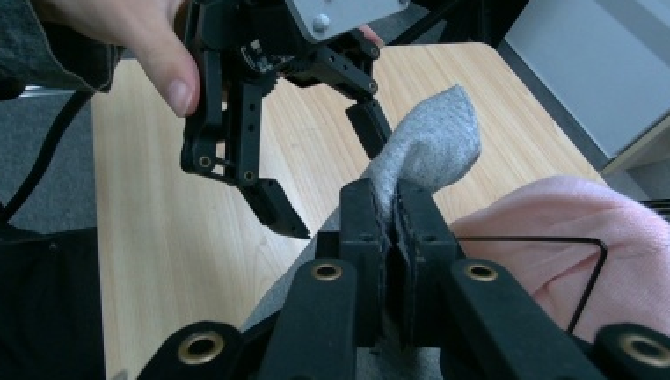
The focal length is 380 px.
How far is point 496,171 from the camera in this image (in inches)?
18.76

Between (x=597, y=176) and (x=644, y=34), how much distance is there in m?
1.055

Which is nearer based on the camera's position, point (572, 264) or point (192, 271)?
point (572, 264)

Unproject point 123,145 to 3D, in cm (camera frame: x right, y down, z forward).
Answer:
(-21.4, -4.6, 39.5)

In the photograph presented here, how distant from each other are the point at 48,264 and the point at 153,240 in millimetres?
109

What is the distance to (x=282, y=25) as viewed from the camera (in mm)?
164

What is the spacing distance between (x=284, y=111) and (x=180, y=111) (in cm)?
29.5

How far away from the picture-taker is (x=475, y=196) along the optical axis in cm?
44.6

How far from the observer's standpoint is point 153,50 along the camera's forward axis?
0.172 metres

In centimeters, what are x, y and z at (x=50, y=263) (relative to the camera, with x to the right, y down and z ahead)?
(-26.6, 6.8, 36.5)

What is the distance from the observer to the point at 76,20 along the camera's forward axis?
0.187 meters

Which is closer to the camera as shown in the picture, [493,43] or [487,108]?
[487,108]

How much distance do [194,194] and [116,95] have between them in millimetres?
160

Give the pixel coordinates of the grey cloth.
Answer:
(431, 148)

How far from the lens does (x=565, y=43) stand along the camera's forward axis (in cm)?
144.1

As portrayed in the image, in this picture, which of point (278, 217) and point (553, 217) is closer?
point (278, 217)

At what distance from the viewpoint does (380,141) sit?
0.822 feet

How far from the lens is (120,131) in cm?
40.4
